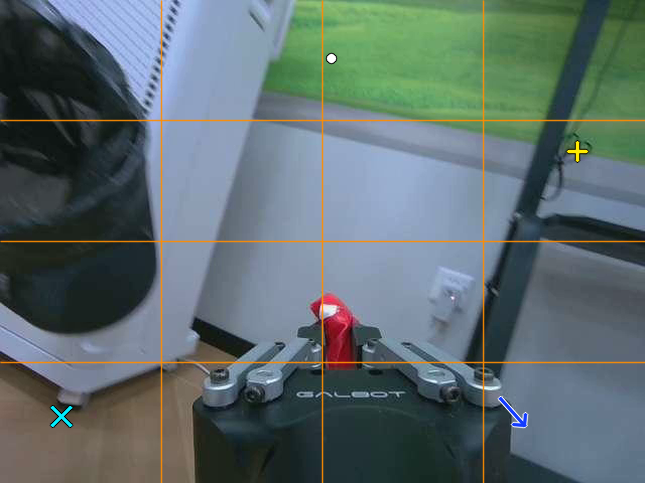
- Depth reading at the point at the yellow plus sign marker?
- 88.8 cm, roughly.
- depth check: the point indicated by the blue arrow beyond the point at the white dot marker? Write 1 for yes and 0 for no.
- 0
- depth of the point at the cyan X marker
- Its depth is about 68.3 cm.
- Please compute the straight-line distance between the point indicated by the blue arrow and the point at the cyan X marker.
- Just about 95.5 cm.
